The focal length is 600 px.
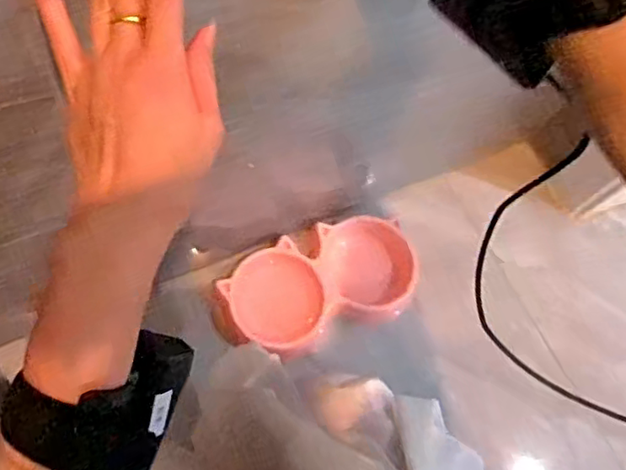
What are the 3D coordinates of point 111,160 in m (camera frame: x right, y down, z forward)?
(-0.090, -0.033, 0.260)

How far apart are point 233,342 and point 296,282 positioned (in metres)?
0.115

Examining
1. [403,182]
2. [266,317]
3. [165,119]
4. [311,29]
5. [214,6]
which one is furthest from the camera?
[403,182]

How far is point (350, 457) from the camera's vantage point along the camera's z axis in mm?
475

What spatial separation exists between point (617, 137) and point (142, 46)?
0.221 metres

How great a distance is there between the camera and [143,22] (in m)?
0.252

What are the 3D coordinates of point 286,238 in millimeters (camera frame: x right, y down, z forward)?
(-38, 4, 820)

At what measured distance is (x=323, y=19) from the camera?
16.66 inches

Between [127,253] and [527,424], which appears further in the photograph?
[527,424]

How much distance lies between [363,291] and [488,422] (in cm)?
22.3

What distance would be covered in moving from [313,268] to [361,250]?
8.0 centimetres

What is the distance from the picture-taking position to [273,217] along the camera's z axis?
0.857 metres

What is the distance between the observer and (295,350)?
0.801 meters

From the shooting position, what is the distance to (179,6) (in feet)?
0.824

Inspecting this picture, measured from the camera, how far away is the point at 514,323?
0.893 meters

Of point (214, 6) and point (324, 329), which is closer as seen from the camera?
point (214, 6)

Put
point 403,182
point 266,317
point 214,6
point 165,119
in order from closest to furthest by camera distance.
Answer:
point 165,119 → point 214,6 → point 266,317 → point 403,182

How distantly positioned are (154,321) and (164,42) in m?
0.590

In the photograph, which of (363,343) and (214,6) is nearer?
(214,6)

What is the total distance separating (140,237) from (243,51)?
0.649 feet

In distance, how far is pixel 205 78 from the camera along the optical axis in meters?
0.288

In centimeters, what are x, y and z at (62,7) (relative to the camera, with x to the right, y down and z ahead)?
(-11.8, -10.7, 26.0)

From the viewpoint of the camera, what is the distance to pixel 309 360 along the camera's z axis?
0.803 m
